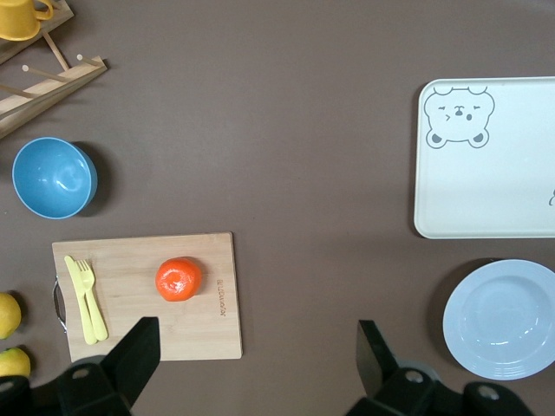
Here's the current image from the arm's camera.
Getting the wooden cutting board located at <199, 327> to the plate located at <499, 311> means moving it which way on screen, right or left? right
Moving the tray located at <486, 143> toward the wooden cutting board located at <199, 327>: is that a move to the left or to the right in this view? left
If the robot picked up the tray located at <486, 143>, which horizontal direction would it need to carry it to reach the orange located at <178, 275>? left
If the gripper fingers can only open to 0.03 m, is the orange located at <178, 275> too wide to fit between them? yes
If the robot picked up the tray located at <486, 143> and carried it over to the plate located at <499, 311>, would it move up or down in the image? down
